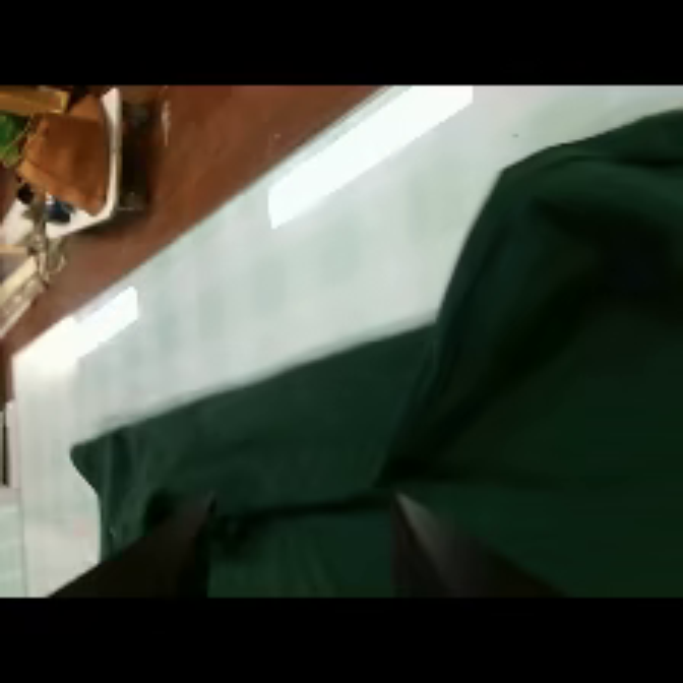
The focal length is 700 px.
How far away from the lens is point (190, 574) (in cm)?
16.7

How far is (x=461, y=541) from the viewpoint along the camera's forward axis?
0.525 ft

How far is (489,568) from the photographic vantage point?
0.472ft

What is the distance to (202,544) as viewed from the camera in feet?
0.599

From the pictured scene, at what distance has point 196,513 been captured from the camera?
183mm

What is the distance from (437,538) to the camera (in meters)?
0.162
